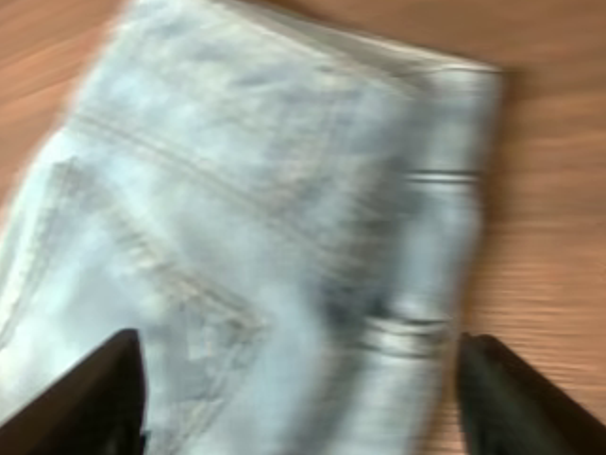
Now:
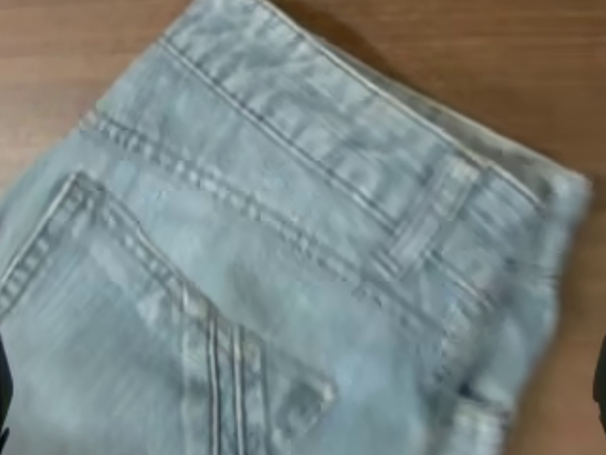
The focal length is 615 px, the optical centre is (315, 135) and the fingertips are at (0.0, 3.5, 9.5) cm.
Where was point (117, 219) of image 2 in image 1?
[92, 196]
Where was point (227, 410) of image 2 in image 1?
[180, 349]
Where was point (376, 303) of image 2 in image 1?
[282, 230]
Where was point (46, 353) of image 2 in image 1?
[57, 317]
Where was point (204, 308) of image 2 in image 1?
[153, 261]
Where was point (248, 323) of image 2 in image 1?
[190, 269]
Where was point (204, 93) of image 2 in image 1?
[139, 71]
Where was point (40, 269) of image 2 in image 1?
[43, 248]
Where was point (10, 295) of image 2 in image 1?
[24, 274]
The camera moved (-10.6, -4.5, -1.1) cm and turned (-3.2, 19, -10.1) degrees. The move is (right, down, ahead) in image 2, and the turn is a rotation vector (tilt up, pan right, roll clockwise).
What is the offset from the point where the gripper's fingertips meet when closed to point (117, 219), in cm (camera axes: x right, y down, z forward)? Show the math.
Match in image 1: (92, 196)
Lens distortion: small
Without the rotation = (92, 196) rotated by (3.2, -19, 10.1) degrees = (-186, 102)
Parallax in x = -186 - 117 = -303 px
Pixels from centre = -186 - 315 = -501 px
Depth = (focal length × move right - pixels from centre × move ahead) / parallax = (615 × (-10.6) - (-501) × (-1.1)) / (-303) = (-6519 - 551.1) / (-303) = -7070.1 / (-303) = 23.3 cm
Right of the camera = (x - centre x) × depth / focal length = (117 - 315) × 23.3 / 615 = -7.5 cm
Down from the camera = (y - centre y) × depth / focal length = (219 - 135) × 23.3 / 615 = 3.2 cm
From the fingertips = (right, down, depth) - fingertips = (-7.5, 3.2, 23.3) - (0.0, 3.5, 9.5) = (-7.5, -0.3, 13.8) cm
Between the fingers? no
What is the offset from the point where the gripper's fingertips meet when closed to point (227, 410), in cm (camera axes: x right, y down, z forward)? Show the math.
Match in image 1: (180, 349)
Lens distortion: small
Without the rotation = (180, 349) rotated by (3.2, -19, 10.1) degrees = (-94, 291)
Parallax in x = -94 - 227 = -321 px
Pixels from centre = -94 - 315 = -409 px
Depth = (focal length × move right - pixels from centre × move ahead) / parallax = (615 × (-10.6) - (-409) × (-1.1)) / (-321) = (-6519 - 449.9) / (-321) = -6968.9 / (-321) = 21.7 cm
Right of the camera = (x - centre x) × depth / focal length = (227 - 315) × 21.7 / 615 = -3.1 cm
Down from the camera = (y - centre y) × depth / focal length = (410 - 135) × 21.7 / 615 = 9.7 cm
From the fingertips = (right, down, depth) - fingertips = (-3.1, 9.7, 21.7) - (0.0, 3.5, 9.5) = (-3.1, 6.2, 12.2) cm
Between the fingers? no
